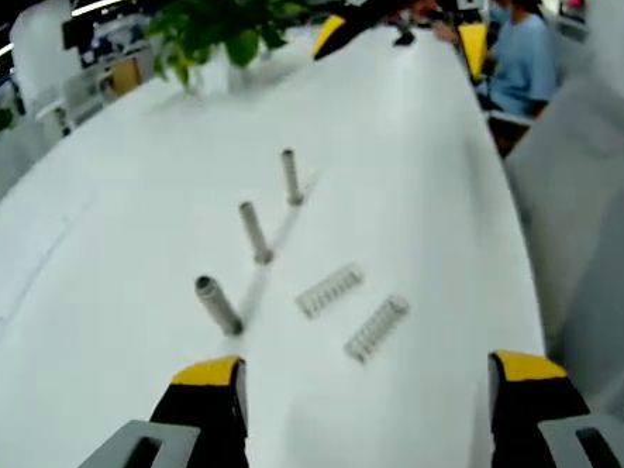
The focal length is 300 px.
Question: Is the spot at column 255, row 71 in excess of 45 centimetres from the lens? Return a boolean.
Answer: True

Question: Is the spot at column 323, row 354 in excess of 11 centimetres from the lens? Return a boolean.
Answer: True

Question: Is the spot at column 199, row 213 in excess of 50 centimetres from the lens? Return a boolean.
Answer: False

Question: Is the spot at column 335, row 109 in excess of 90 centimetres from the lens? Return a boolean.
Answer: False

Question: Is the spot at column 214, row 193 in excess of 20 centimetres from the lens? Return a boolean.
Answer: True

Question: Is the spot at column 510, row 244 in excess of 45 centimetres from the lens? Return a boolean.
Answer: False

